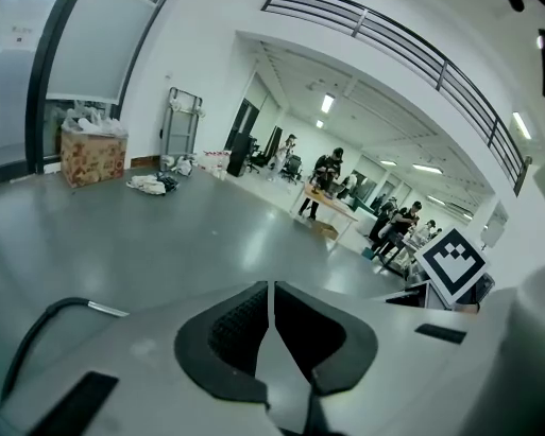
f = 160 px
the point at <283, 211> camera depth - 2.63 m
the point at <165, 136> distance from lens - 1.67 m
depth reading for the point at <288, 178> - 6.15 m
depth reading for the point at <224, 93> - 2.34 m
